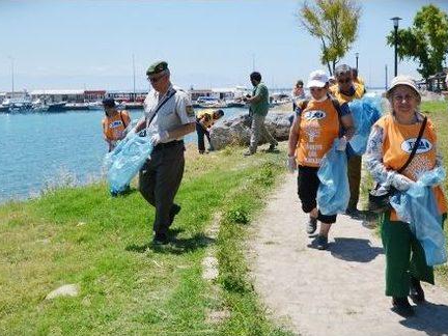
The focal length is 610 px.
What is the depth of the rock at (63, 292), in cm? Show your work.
Opposite edges: (46, 295), (78, 291)
True size ~ 32.0 cm
Size in the image = sqrt((78 - 46)**2 + (295 - 291)**2) = 32 px
Depth = focal length * true size / size in the image = 610 * 32.0 / 32 = 610.0 cm
